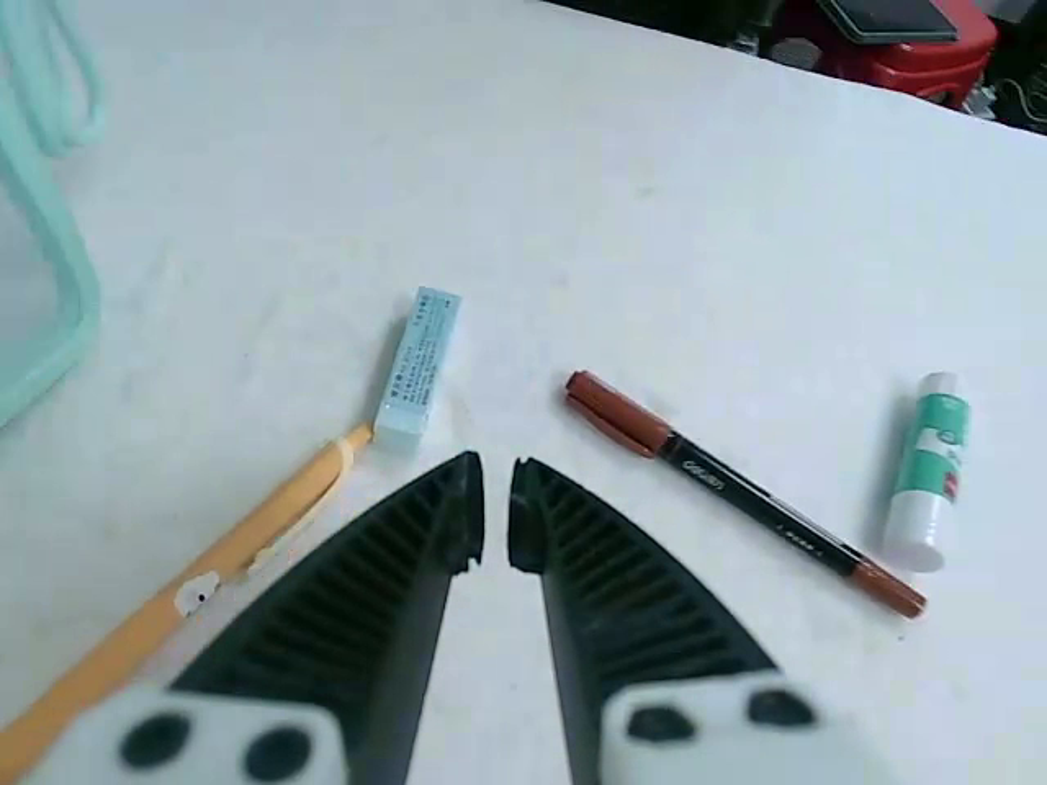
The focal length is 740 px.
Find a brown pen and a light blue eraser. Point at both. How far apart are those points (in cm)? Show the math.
Brown pen: pixel (736, 493), depth ≈ 26.1 cm
Light blue eraser: pixel (413, 370), depth ≈ 26.1 cm
Difference across the image ≈ 12.3 cm
Depth difference = 26.1 − 26.1 = 0.0 cm
Distance = √(difference across the image² + depth difference²) = √(12.3² + 0.0²) = 12.3 cm
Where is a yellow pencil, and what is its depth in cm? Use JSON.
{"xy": [198, 591], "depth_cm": 21.4}
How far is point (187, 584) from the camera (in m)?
0.214
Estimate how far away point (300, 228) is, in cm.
30.1
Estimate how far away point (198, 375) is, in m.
0.259
